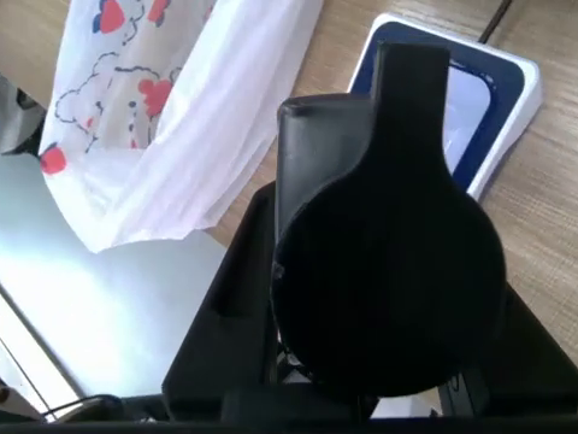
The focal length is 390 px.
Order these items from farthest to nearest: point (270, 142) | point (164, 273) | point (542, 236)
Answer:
1. point (164, 273)
2. point (270, 142)
3. point (542, 236)

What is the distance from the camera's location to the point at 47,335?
5.722ft

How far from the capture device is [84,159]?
35.8 centimetres

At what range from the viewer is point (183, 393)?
0.070m

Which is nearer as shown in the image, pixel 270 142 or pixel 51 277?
pixel 270 142

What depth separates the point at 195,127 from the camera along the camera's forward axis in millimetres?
275

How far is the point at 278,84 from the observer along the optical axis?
0.293 m

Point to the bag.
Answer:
(165, 121)

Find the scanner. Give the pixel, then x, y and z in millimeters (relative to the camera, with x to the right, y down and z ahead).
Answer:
(490, 89), at (94, -59, 178)

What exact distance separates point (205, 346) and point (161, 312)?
4.653 ft

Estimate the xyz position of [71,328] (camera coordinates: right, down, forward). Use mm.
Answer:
(-890, 458, 1658)

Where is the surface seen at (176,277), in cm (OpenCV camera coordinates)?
(-38.0, 20.7, 136.1)

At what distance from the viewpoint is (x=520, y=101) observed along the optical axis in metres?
0.171

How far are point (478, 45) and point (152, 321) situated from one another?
4.714 ft

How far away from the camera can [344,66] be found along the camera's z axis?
291 mm

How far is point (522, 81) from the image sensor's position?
0.169 m

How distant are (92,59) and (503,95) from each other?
11.99 inches

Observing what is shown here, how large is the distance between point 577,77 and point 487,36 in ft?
0.184

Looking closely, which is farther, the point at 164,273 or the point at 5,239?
the point at 5,239
